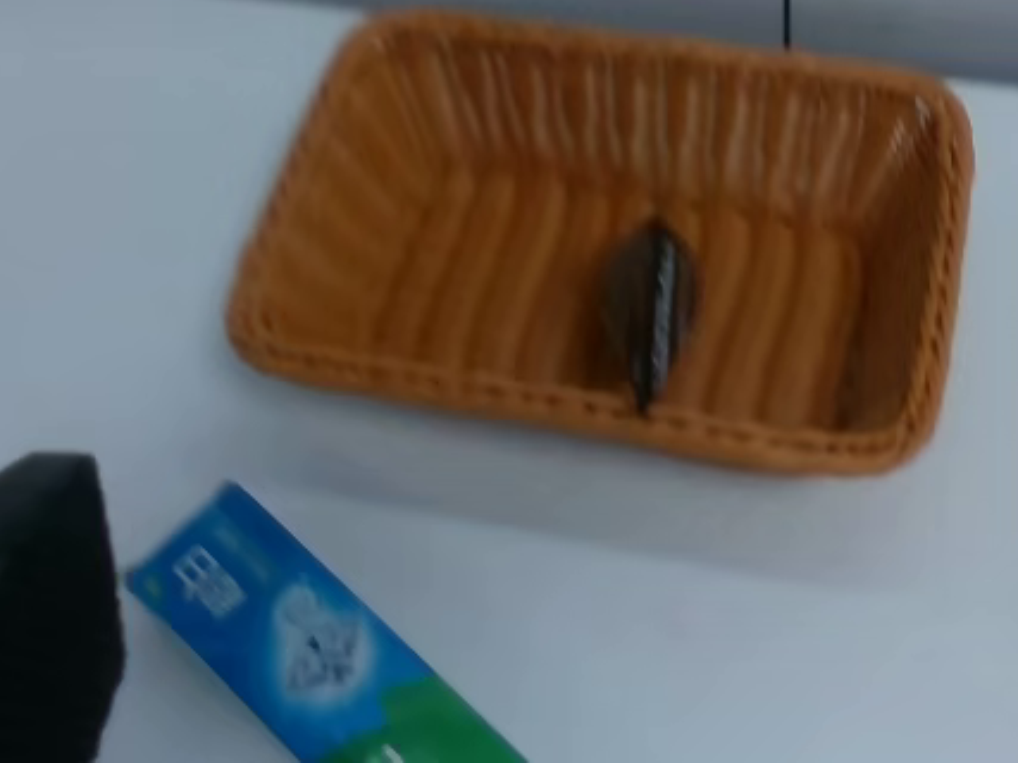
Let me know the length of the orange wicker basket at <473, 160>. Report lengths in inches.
about 12 in
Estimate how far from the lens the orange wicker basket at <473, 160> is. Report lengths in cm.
about 72 cm
